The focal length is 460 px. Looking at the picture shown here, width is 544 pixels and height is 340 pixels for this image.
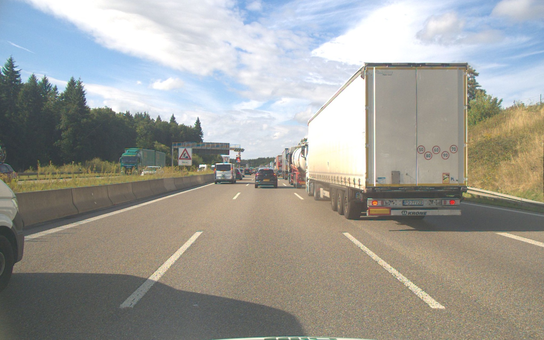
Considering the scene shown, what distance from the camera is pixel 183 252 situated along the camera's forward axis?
840 centimetres

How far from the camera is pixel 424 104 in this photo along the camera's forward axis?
1124 cm

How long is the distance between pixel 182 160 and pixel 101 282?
3687 centimetres

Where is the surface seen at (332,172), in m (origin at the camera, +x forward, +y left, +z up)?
(16.57, -2.03, -0.18)

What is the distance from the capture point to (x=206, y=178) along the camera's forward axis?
5153cm

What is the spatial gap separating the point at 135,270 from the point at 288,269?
230 centimetres

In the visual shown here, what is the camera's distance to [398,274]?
6674 mm

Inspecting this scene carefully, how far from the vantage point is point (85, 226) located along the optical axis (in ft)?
39.6

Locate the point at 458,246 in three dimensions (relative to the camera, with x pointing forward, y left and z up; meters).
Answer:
(9.21, -3.67, -1.51)

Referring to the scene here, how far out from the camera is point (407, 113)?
11215mm

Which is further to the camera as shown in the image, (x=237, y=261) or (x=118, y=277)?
(x=237, y=261)

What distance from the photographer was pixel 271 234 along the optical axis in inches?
415

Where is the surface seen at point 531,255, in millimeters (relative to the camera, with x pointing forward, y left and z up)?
(8240, -4592, -1510)

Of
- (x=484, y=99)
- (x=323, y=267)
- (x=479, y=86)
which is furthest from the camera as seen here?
(x=479, y=86)

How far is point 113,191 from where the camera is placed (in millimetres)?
19648

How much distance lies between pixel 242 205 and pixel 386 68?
9.49m

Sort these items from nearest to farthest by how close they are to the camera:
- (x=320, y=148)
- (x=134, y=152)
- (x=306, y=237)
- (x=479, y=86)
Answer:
(x=306, y=237) → (x=320, y=148) → (x=479, y=86) → (x=134, y=152)

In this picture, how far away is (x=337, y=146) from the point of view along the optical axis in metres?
15.7

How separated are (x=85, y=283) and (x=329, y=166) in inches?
479

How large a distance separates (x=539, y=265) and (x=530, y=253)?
3.52 ft

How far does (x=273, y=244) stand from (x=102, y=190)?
1142 cm

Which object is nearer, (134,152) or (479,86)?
(479,86)

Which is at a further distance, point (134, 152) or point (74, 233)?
point (134, 152)
